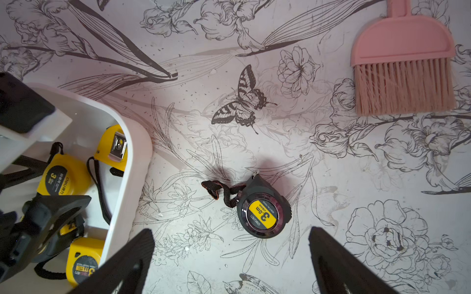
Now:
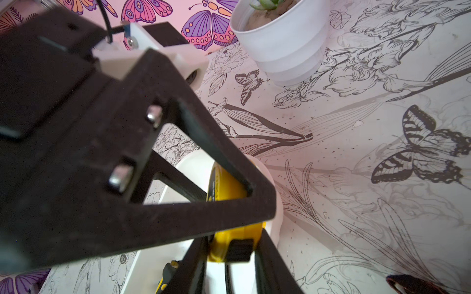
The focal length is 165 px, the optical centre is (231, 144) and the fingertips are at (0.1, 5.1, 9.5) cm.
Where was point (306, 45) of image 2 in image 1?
out of view
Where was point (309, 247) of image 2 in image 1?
[165, 169]
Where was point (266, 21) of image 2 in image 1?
out of view
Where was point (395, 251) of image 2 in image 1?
[213, 166]
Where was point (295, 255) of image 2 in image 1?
[155, 175]
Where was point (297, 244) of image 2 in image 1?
[157, 168]
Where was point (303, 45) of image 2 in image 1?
out of view
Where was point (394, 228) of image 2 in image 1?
[215, 153]
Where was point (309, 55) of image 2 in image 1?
out of view
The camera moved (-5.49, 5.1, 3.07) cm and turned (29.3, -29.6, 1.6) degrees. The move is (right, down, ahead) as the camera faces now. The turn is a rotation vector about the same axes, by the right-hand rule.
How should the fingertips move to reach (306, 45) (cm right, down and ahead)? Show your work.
Match in image 1: out of view, so can't triangulate
Estimated depth ~ 21.1 cm
Right of the camera ~ 9.6 cm
Down from the camera ~ -11.7 cm
From the fingertips = (right, down, depth) - fingertips = (9.6, -11.7, 21.1) - (0.1, 5.1, 9.5) = (9.5, -16.8, 11.6) cm
Would the fingertips close on that exact spot? no
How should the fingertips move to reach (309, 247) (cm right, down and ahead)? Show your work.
Match in image 1: (165, 169)
Lens distortion: small
Corrected for the turn = (165, 169) rotated by (-29.3, 29.6, -1.6) degrees = (253, 269)
Shift in x = 253 - 309 = -56 px
Pixels from centre = 253 - 231 = 22 px
Depth = (focal length * move right - pixels from centre * move ahead) / shift = (165 * (-5.49) - 22 * 3.07) / (-56) = (-905.85 - 67.54) / (-56) = -973.39 / (-56) = 17.4 cm
Right of the camera ~ 8.2 cm
Down from the camera ~ 10.1 cm
From the fingertips = (right, down, depth) - fingertips = (8.2, 10.1, 17.4) - (0.1, 5.1, 9.5) = (8.1, 5.0, 7.9) cm
Would the fingertips close on that exact spot? no
